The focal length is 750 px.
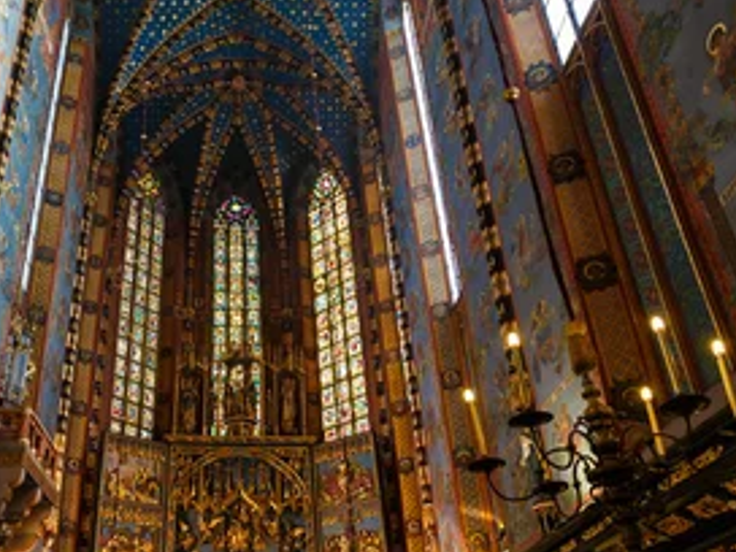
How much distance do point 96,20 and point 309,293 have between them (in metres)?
12.2

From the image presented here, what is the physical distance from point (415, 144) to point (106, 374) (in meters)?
12.1

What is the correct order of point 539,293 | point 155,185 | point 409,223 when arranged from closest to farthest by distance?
point 539,293, point 409,223, point 155,185

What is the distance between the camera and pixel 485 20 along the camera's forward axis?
1488cm

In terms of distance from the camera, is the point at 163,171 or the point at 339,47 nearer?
the point at 339,47

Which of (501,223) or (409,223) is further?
(409,223)

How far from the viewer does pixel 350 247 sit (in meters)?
29.1

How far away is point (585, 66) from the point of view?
11.9 m

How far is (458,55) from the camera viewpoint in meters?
16.0

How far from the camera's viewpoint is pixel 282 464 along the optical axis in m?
23.7

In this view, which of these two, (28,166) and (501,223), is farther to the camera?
(28,166)

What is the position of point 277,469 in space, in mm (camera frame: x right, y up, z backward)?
(-2992, -6309, -23708)

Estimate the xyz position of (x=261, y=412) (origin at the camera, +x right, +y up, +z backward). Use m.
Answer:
(-3.81, -4.81, -25.68)

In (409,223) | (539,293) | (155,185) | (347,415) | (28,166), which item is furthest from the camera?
(155,185)

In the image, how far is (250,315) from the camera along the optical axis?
94.5ft

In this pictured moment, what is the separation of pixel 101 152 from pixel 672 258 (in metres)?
20.3

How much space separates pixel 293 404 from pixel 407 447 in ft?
18.4

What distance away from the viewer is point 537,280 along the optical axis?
1239cm

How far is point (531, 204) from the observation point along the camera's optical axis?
12.6 metres

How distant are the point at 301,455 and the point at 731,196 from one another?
59.1ft

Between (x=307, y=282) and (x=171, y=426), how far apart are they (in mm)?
7926

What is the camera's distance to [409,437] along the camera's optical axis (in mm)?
22100

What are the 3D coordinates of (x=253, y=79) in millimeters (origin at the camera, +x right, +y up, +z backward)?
(-4553, 7372, -29187)
